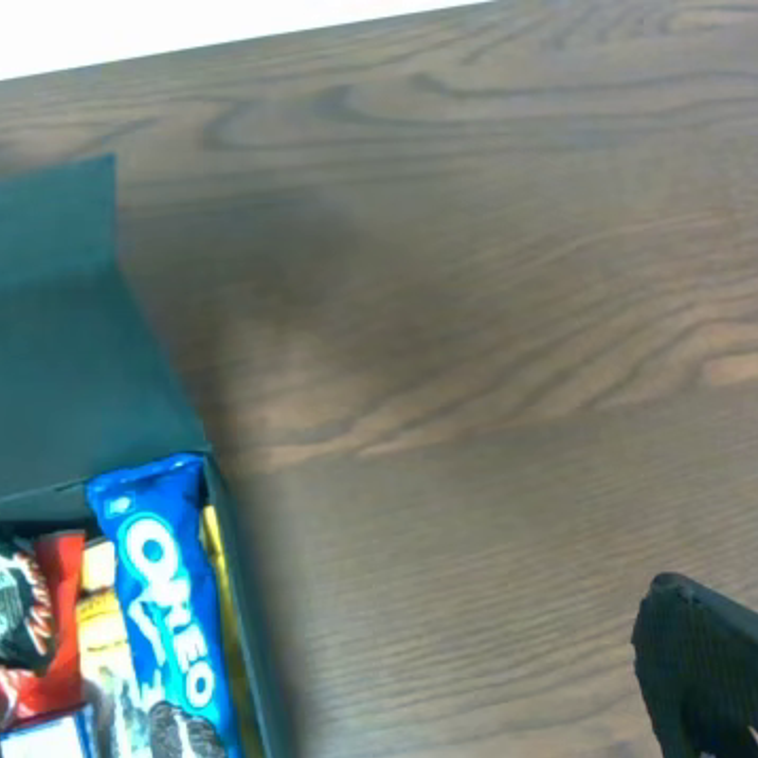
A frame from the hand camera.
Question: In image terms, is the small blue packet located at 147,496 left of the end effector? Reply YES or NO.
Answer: YES

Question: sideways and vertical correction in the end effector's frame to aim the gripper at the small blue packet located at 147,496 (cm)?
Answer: 7.5 cm to the left; 12.1 cm down

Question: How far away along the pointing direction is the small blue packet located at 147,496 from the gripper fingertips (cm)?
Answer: 20.9 cm

